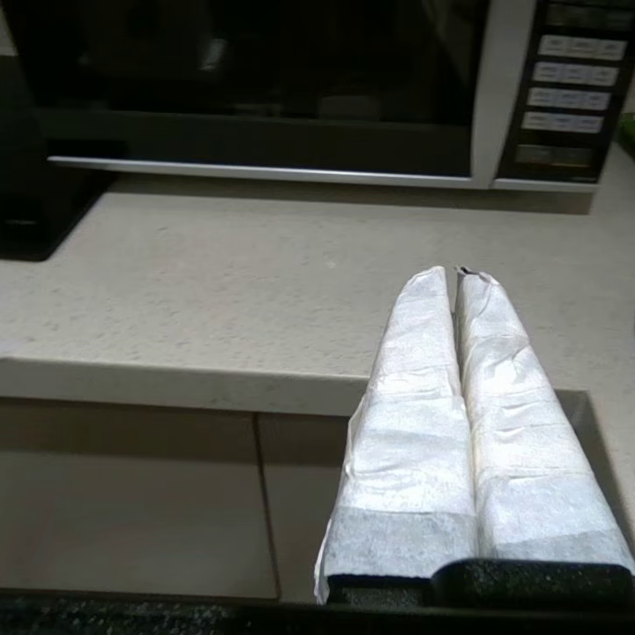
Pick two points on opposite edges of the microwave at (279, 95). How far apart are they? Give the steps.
True span ≈ 47.0 cm
Edge pixels: (33, 95), (624, 95)
Span in the image = 624 - 33 = 591 px
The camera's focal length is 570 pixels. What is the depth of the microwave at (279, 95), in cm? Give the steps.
Distance = focal length · true span / span in the image = 570 · 47.0 / 591 = 45.3 cm
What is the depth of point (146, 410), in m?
0.377
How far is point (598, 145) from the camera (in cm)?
47.4
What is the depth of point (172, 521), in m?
0.469
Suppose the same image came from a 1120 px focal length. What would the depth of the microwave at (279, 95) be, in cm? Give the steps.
Distance = focal length · true span / span in the image = 1120 · 47.0 / 591 = 89.1 cm
